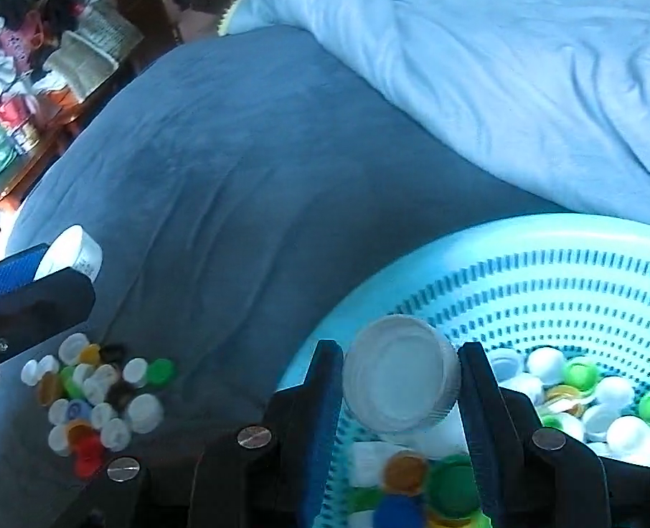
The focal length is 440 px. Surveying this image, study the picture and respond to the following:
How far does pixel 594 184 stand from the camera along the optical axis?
41.6 cm

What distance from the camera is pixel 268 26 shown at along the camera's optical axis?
3.823 ft

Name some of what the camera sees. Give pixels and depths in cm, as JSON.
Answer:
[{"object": "rumpled pale duvet", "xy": [582, 82], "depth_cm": 46.5}, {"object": "blue blanket", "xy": [230, 175], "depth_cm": 63.0}]

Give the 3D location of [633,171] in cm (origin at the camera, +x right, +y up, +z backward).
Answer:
(33.7, 10.1, -39.2)

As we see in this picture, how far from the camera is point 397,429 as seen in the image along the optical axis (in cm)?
10.7

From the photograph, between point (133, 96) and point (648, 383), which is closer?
point (648, 383)

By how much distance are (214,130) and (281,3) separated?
0.530 metres

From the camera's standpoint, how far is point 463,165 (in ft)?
1.751

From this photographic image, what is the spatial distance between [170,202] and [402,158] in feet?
1.115

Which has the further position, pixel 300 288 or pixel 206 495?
pixel 300 288

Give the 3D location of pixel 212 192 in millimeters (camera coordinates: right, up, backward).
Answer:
(-163, 99, -611)

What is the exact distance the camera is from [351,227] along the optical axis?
495 mm

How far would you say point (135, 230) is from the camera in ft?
1.933

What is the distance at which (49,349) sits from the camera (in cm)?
46.6

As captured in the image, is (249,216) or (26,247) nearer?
(249,216)

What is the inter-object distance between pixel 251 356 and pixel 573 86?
0.509 metres

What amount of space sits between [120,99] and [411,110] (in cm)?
84.1

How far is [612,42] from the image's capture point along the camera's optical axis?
1.598 feet
